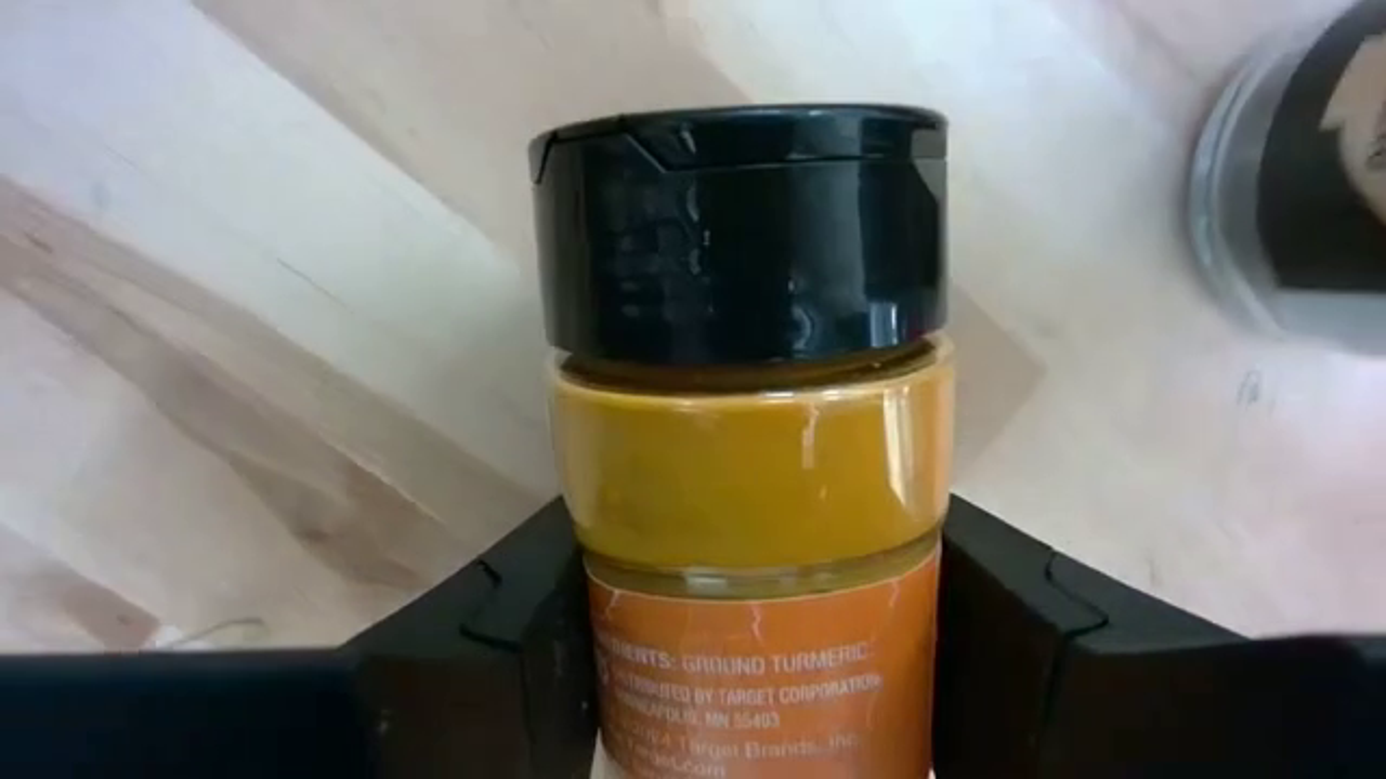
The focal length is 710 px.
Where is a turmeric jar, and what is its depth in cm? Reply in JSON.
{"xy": [739, 223], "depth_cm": 6.1}
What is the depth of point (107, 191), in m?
0.110
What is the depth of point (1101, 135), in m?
0.120
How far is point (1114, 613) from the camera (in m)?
0.062
